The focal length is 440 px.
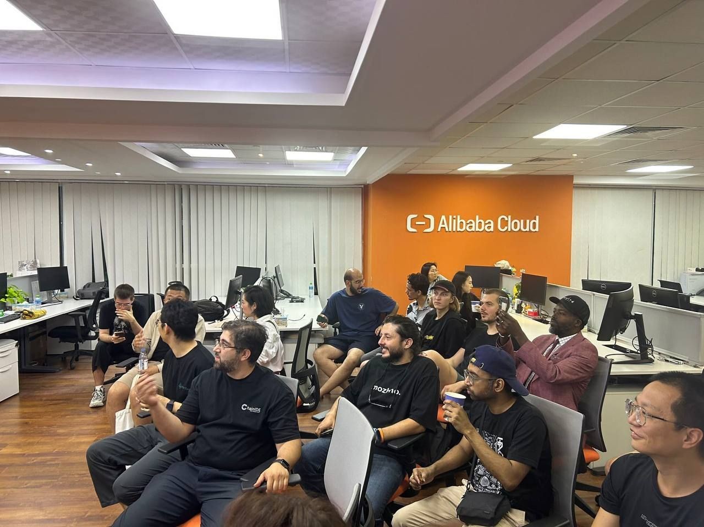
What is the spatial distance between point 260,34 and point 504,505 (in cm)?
297

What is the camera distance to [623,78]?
115 inches

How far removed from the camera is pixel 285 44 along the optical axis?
120 inches

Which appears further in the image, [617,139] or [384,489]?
[617,139]

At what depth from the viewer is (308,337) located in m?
4.23

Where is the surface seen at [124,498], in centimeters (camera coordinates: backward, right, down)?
(-229, -117, 121)

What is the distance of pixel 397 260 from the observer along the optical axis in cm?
738

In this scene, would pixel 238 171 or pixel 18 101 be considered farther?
pixel 238 171

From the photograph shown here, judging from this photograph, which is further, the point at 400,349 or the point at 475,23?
the point at 400,349

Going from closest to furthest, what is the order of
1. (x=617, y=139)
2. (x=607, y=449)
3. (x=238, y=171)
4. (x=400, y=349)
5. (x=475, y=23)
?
(x=475, y=23), (x=400, y=349), (x=607, y=449), (x=617, y=139), (x=238, y=171)

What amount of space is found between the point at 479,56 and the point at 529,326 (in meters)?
3.47

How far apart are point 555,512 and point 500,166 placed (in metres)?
5.23

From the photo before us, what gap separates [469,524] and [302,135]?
11.3 feet

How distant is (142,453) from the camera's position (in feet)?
8.51

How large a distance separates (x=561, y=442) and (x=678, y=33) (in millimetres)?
2125

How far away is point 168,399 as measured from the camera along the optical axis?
8.91 feet

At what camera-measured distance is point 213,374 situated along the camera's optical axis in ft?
7.73

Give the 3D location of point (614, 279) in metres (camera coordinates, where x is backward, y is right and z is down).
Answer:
(-8.19, 4.84, 0.29)

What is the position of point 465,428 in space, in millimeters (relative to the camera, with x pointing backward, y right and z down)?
(-1932, 492, 718)

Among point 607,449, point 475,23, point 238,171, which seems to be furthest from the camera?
point 238,171

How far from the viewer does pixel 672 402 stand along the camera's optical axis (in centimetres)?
141

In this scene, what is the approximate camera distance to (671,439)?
1373 mm

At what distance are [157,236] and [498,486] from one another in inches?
276
